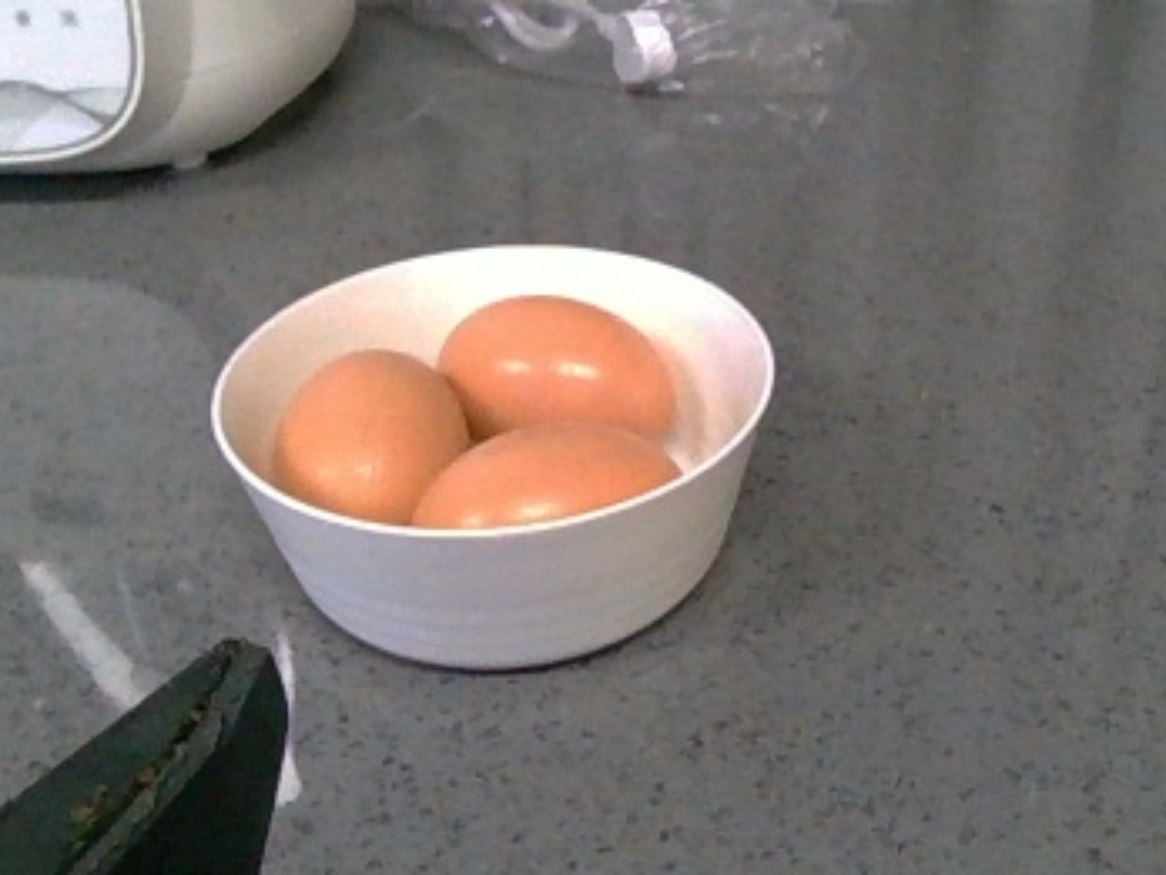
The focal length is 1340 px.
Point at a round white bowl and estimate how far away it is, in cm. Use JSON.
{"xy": [544, 595], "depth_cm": 24.8}
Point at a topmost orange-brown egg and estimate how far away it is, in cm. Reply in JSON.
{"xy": [531, 360], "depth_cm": 30.1}
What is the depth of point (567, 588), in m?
0.249
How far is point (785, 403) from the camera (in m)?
0.358
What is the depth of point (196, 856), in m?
0.087
